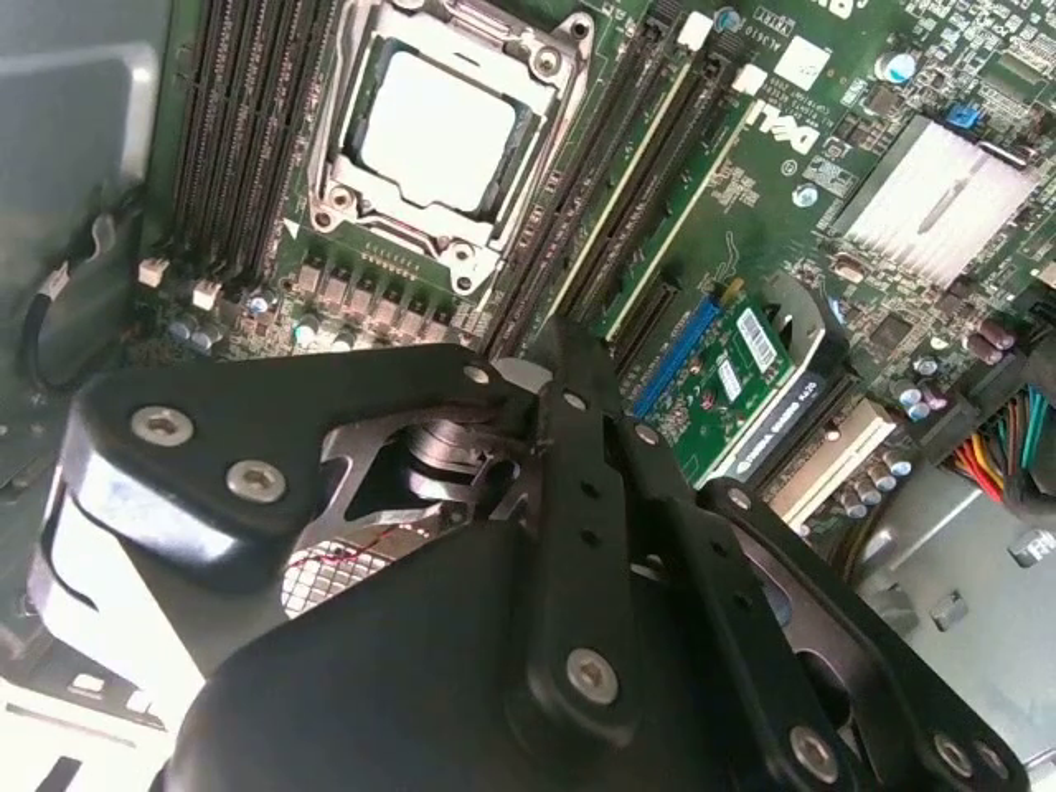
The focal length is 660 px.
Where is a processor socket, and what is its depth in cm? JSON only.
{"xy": [449, 108], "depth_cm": 20.9}
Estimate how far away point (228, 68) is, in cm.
21.1
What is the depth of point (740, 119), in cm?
18.4
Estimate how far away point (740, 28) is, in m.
0.198
